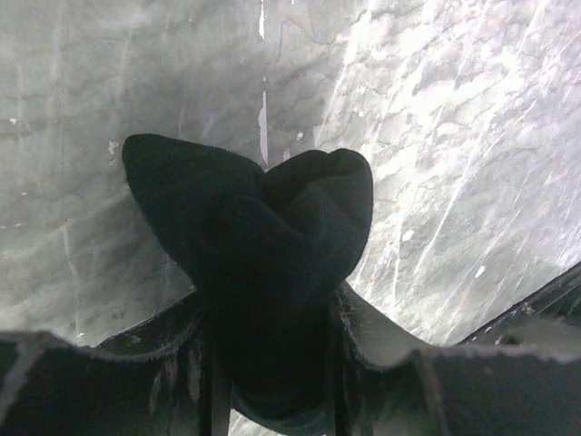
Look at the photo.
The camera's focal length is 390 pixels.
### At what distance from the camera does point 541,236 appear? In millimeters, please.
317 mm.

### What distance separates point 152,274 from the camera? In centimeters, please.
13.4 cm.

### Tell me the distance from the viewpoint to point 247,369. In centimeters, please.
9.4 cm.

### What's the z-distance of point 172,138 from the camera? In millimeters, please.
116 mm.

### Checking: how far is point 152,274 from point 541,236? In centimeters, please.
31.3 cm.

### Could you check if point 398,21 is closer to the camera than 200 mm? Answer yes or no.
Yes.

